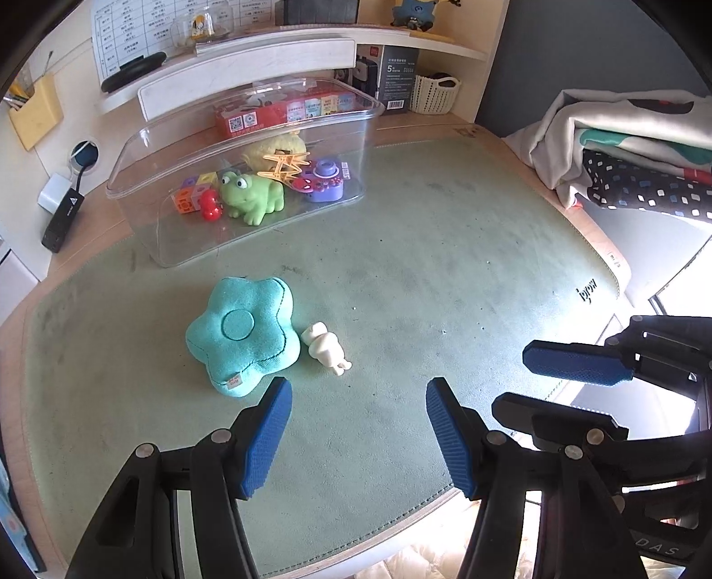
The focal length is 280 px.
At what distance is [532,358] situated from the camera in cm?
11.5

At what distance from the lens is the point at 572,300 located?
0.724 feet

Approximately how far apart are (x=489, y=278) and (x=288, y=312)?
17.0 cm

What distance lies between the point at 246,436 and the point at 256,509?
9.9 centimetres

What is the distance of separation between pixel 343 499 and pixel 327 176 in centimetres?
24.4

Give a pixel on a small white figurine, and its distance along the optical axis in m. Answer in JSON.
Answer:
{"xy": [324, 347], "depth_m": 0.164}

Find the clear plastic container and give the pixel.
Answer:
(132, 178)

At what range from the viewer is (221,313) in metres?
0.16

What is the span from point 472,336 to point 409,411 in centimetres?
7.6

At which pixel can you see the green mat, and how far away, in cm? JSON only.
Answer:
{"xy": [447, 269], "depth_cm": 22.7}

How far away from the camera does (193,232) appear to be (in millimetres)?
198

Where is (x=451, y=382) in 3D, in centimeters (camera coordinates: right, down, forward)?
(6.5, 6.2, 17.4)

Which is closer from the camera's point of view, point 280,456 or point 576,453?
point 576,453

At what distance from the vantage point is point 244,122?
0.31 metres

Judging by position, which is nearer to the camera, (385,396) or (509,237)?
(385,396)

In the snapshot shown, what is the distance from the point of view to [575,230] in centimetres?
28.5

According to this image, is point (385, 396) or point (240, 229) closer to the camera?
point (385, 396)

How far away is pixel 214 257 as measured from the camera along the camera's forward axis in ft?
0.72

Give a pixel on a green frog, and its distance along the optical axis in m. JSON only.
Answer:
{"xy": [252, 196], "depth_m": 0.212}

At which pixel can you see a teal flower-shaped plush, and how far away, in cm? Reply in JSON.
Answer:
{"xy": [245, 334], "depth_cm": 15.7}

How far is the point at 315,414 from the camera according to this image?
0.16m

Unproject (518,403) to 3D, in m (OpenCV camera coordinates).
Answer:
(0.064, 0.043, 0.088)
